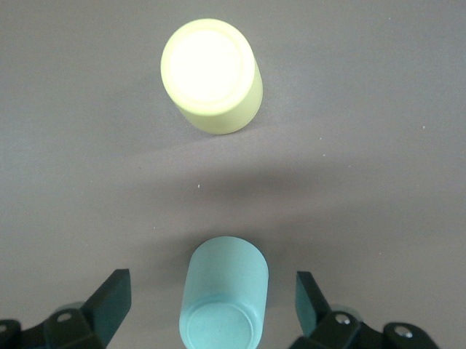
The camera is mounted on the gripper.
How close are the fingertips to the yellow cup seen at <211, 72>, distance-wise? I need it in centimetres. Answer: 12.0 centimetres
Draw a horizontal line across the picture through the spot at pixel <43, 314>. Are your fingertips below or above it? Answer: above
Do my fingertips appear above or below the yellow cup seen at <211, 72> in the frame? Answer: below
